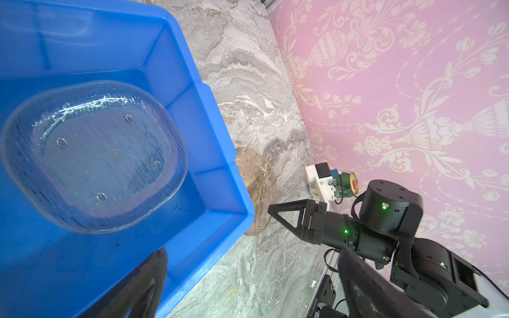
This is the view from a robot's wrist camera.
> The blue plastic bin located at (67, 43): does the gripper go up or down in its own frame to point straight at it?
up
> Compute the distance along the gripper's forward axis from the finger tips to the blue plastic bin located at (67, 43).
12.5 centimetres
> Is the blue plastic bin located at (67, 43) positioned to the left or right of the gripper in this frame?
left
